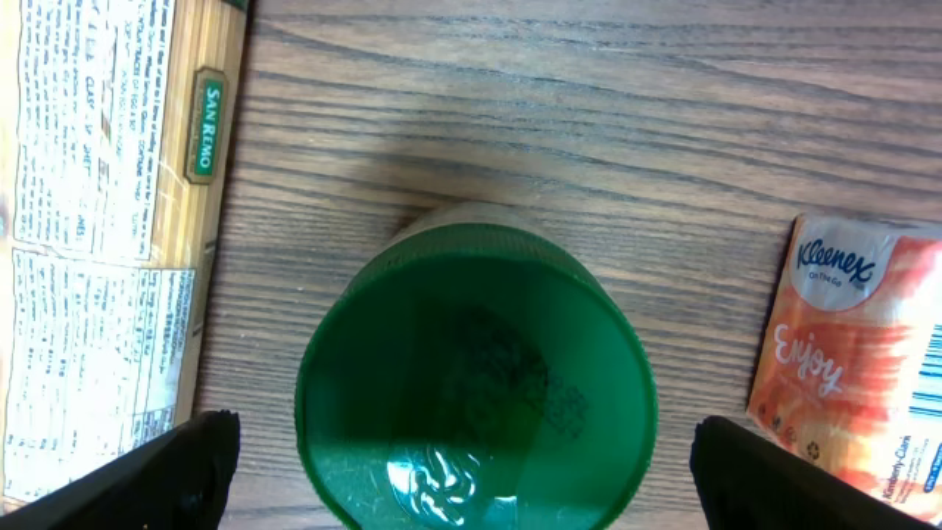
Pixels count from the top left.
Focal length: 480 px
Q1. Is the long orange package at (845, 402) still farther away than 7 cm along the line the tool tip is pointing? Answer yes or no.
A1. No

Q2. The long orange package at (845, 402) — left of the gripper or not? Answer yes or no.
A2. No

